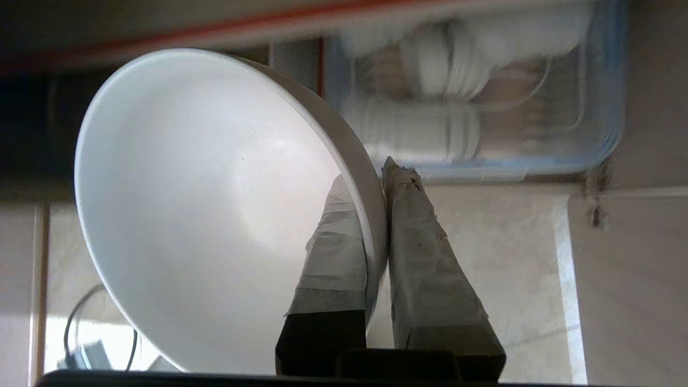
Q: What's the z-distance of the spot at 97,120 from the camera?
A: 118 millimeters.
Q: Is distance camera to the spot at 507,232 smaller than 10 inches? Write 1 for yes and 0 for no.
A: 0
